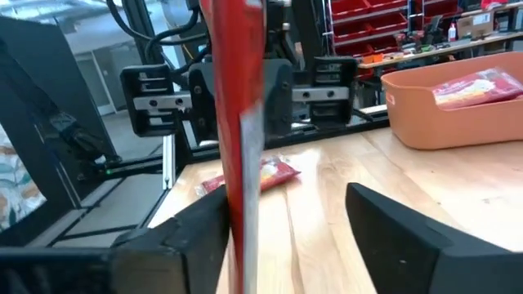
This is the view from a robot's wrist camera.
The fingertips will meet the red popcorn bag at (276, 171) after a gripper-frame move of 0.014 m to the right, 0.147 m down and 0.329 m forward.
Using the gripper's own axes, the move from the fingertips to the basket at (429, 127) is 0.263 m to the right, 0.064 m down and 0.321 m forward.
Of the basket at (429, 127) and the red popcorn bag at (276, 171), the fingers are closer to the red popcorn bag.
